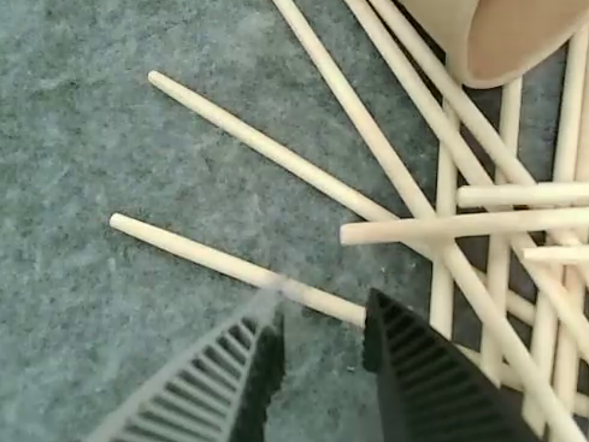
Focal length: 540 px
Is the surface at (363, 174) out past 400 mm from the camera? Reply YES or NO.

NO.

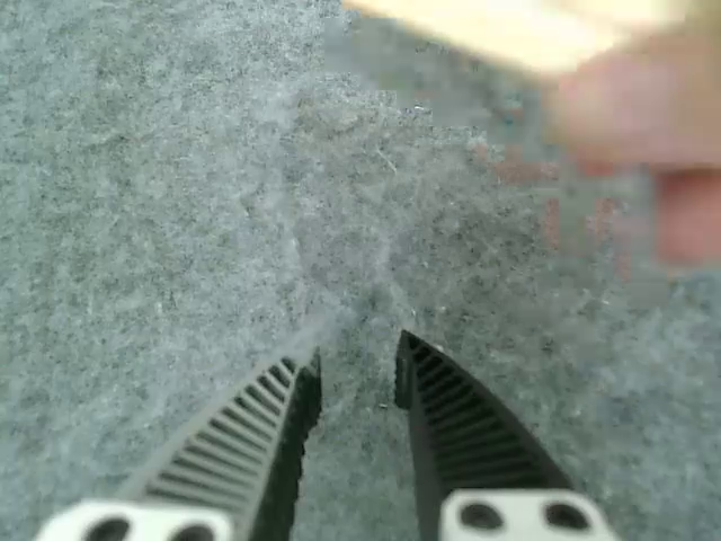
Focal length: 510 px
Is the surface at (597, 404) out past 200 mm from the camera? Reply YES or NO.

NO.

